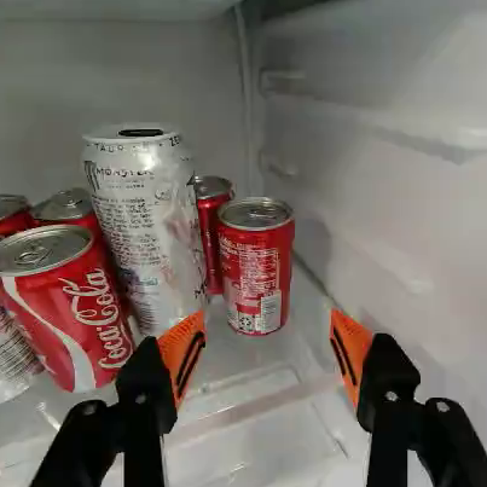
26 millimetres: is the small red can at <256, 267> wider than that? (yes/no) yes
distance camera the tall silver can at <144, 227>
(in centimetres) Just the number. 18.0
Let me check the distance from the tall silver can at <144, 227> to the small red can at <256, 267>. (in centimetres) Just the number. 7.8
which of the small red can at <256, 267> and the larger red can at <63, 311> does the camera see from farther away small red can
